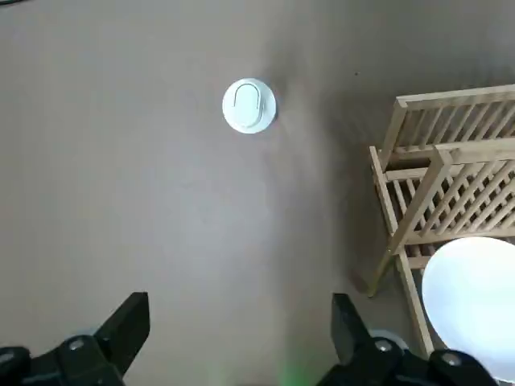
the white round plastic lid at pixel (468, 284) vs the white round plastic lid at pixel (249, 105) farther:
The white round plastic lid at pixel (468, 284)
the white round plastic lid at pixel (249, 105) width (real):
2.3 inches
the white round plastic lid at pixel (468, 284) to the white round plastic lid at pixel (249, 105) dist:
15.7 inches
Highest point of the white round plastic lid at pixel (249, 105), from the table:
9.8 inches
